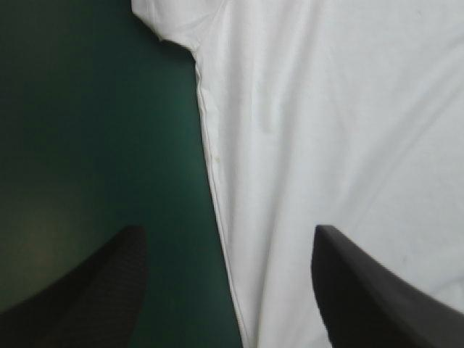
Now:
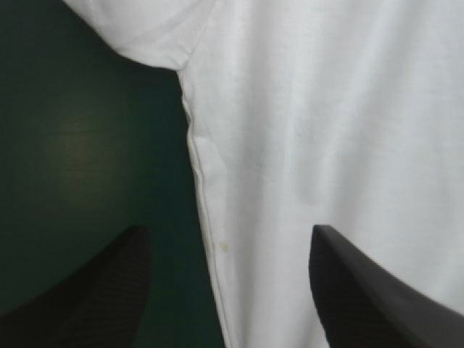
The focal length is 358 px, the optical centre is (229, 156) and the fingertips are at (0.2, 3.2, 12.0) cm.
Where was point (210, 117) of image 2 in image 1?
[210, 79]
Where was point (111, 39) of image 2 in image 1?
[161, 29]
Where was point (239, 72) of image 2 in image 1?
[225, 58]
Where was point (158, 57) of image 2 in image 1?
[185, 40]
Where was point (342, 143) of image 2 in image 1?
[282, 98]
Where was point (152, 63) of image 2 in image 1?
[182, 43]
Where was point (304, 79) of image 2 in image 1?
[260, 58]
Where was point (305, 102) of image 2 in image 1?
[261, 72]
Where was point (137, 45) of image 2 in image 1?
[175, 32]
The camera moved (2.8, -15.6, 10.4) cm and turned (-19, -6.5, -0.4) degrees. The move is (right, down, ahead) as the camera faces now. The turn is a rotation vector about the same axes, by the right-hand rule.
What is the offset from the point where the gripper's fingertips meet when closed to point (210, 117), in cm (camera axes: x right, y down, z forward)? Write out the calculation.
Same point in image 1: (210, 79)
Lens distortion: small
With the camera's turn undone = (210, 79) rotated by (19, 6.5, 0.4) degrees = (252, -60)
Shift in y = -60 - 117 = -177 px
Pixels from centre = -60 - 156 = -216 px
Depth = (focal length · move down - pixels from centre · move ahead) / shift = (358 · (-15.6) - (-216) · 10.4) / (-177) = (-5584.8 - (-2246.4)) / (-177) = -3338.4 / (-177) = 18.9 cm
Right of the camera = (x - centre x) · depth / focal length = (210 - 229) · 18.9 / 358 = -1.0 cm
Down from the camera = (y - centre y) · depth / focal length = (117 - 156) · 18.9 / 358 = -2.1 cm
Offset = (right, down, depth) - fingertips = (-1.0, -2.1, 18.9) - (0.2, 3.2, 12.0) = (-1.2, -5.3, 6.9) cm
Between the fingers? no
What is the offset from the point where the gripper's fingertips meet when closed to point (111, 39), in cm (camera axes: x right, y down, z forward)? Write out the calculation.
Same point in image 1: (161, 29)
Lens distortion: small
With the camera's turn undone = (161, 29) rotated by (19, 6.5, 0.4) degrees = (195, -126)
Shift in y = -126 - 39 = -165 px
Pixels from centre = -126 - 156 = -282 px
Depth = (focal length · move down - pixels from centre · move ahead) / shift = (358 · (-15.6) - (-282) · 10.4) / (-165) = (-5584.8 - (-2932.8)) / (-165) = -2652 / (-165) = 16.1 cm
Right of the camera = (x - centre x) · depth / focal length = (111 - 229) · 16.1 / 358 = -5.3 cm
Down from the camera = (y - centre y) · depth / focal length = (39 - 156) · 16.1 / 358 = -5.3 cm
Offset = (right, down, depth) - fingertips = (-5.3, -5.3, 16.1) - (0.2, 3.2, 12.0) = (-5.5, -8.5, 4.1) cm
Between the fingers? no
